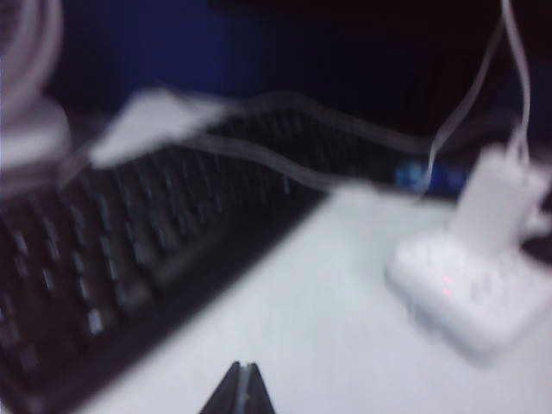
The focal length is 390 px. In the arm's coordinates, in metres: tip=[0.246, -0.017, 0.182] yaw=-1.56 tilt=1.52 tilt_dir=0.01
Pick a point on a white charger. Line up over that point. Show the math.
White charger: at (498, 207)
Spot straight below the gripper: below the image
Error right in the image ≈ 0.167 m
Error up in the image ≈ 0.178 m
Image right, in the arm's axes = (cos(yaw), sin(yaw)) = (cos(-1.56), sin(-1.56)) = (0.011, -1.000)
Image up, in the arm's axes = (-sin(yaw), cos(yaw)) = (1.000, 0.011)
Move = error right * image right + error up * image up = 0.167 * (0.011, -1.000) + 0.178 * (1.000, 0.011) = (0.180, -0.165) m
Target = tip + move = (0.246, -0.017) + (0.180, -0.165) = (0.426, -0.182) m
Distance to move = sqrt(0.180^2 + (-0.165)^2) = 0.244 m
Lined up before moving (within 0.02 m)? 0.244 >= 0.02, so no
